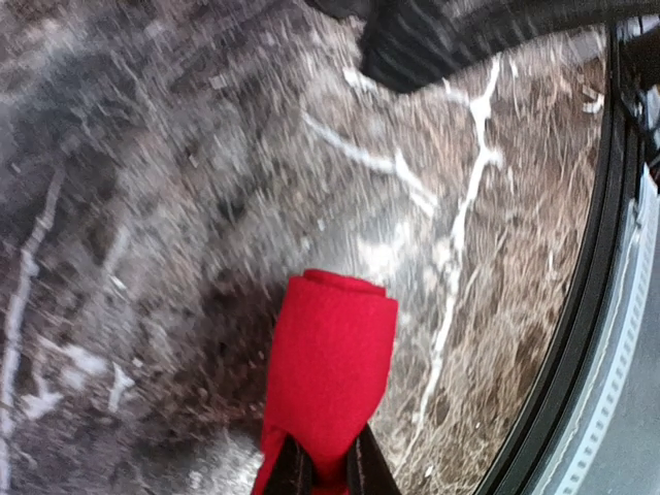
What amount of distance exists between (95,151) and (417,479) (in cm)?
19.5

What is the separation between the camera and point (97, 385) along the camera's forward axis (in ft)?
0.336

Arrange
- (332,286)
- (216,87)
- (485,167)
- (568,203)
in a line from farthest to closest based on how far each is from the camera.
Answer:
1. (568,203)
2. (485,167)
3. (216,87)
4. (332,286)

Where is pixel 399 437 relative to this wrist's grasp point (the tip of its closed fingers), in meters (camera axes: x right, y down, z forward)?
(0.032, 0.030, 0.047)

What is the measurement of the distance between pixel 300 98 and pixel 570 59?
250 millimetres

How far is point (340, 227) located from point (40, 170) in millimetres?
119

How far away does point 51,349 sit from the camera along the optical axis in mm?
98

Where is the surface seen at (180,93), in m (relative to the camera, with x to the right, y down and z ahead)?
(-0.054, -0.060, 0.120)

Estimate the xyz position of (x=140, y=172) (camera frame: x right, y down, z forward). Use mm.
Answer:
(-65, -27, 114)

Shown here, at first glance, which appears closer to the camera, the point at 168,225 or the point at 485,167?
the point at 168,225

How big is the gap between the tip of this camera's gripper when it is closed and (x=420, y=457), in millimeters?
79

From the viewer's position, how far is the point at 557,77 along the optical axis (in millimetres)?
202

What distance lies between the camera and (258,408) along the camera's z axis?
12.0 cm

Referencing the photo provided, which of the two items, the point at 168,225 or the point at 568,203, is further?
the point at 568,203

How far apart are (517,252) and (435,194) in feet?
0.195

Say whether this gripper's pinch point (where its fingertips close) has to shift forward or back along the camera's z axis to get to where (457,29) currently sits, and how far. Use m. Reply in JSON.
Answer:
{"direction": "back", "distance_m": 0.039}

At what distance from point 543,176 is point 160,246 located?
205mm

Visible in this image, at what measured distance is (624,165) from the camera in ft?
0.743

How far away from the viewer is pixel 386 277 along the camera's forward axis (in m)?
0.141

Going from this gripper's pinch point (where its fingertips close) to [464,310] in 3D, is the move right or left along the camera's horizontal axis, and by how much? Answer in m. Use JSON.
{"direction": "right", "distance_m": 0.064}

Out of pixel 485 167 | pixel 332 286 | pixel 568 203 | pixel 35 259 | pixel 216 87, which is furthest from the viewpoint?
pixel 568 203

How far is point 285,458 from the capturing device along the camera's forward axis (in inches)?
2.67

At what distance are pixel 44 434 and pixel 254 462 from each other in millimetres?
83

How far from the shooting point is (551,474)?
165 millimetres

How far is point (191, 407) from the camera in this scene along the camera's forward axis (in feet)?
0.370

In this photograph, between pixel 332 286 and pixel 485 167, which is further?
pixel 485 167

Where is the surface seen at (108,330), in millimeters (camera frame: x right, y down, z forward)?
(-74, 28, 106)
